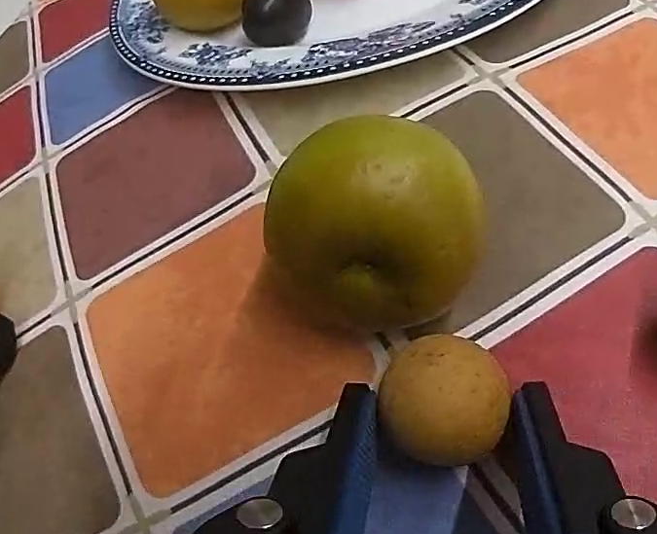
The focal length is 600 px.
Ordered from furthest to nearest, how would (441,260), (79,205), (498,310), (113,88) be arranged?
(113,88) → (79,205) → (498,310) → (441,260)

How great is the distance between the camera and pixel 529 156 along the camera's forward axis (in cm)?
16.3

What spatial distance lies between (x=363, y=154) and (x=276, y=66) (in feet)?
0.291

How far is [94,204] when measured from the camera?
0.646 feet

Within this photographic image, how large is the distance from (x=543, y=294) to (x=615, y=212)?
33mm

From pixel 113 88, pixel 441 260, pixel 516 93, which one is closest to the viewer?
pixel 441 260

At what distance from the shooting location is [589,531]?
0.231ft

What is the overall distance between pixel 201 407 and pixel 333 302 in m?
0.047

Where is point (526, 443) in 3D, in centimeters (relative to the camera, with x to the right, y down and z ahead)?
(3.3, 3.1, 9.7)

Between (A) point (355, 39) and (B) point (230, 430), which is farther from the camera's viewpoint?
(A) point (355, 39)

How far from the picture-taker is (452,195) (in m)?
0.117

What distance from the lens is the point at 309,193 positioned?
120mm

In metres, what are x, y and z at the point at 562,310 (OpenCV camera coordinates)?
(0.056, 0.011, 0.136)

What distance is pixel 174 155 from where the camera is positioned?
0.655 ft

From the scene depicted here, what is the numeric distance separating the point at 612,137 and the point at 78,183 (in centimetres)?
18.1

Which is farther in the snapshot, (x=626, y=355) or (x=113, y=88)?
(x=113, y=88)

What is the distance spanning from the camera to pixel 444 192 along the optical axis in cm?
11.6

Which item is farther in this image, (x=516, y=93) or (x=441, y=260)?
(x=516, y=93)

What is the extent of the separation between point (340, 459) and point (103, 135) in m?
0.171

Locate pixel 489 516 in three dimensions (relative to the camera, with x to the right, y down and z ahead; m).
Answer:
(0.032, 0.053, 0.116)

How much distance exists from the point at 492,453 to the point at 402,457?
0.065ft

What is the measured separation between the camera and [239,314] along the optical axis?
15.9cm

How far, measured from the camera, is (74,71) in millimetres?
251
